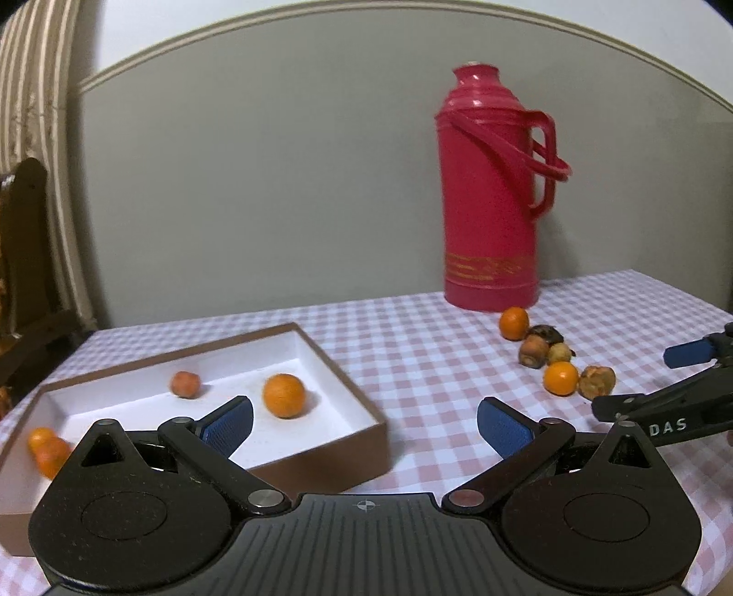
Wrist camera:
Measured from the camera, the closer of the spot at pixel (461, 392) and the spot at pixel (160, 230) is the spot at pixel (461, 392).
The spot at pixel (287, 301) and the spot at pixel (461, 392) are 392mm apart.
The spot at pixel (173, 276) has a depth from the camera of 579mm.
The estimated depth of the spot at pixel (202, 298) from the camera is 596mm.
Of the spot at pixel (287, 301) and the spot at pixel (541, 362), the one farther from the camera is the spot at pixel (287, 301).
From the viewpoint of this photo, the spot at pixel (153, 186) is 518mm away.
